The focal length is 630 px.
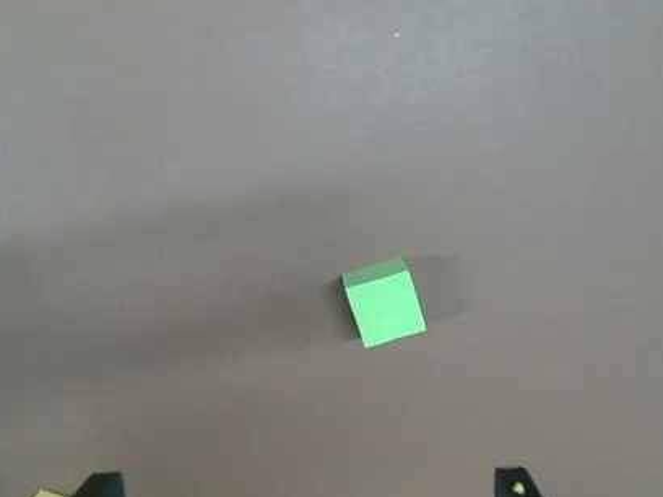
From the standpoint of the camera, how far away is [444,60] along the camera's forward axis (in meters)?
0.577

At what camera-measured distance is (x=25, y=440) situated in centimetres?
65.4

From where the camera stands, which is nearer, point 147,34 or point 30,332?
point 147,34

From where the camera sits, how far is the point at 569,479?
2.186 feet

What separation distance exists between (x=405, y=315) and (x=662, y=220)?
27.7 cm

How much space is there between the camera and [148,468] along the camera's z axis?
0.661 meters

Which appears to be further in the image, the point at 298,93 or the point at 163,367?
the point at 163,367

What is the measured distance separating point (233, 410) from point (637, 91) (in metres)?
0.506

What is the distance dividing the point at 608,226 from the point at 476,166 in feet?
0.479

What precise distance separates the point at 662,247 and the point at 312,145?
14.21 inches

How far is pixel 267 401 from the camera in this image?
646 millimetres

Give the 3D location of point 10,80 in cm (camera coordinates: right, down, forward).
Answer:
(-29.2, -15.3, 58.0)

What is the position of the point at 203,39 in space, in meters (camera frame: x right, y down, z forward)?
(-0.115, -0.189, 0.573)

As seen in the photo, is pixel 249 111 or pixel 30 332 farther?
pixel 30 332

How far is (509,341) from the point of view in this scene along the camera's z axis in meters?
0.634

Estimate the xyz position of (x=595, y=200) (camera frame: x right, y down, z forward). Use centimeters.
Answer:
(25.8, -4.7, 60.4)

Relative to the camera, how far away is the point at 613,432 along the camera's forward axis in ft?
2.149

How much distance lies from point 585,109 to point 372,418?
0.372m

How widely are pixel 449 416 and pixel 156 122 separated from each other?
1.353 feet

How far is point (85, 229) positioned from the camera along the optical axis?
609 mm

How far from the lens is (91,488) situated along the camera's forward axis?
0.137m
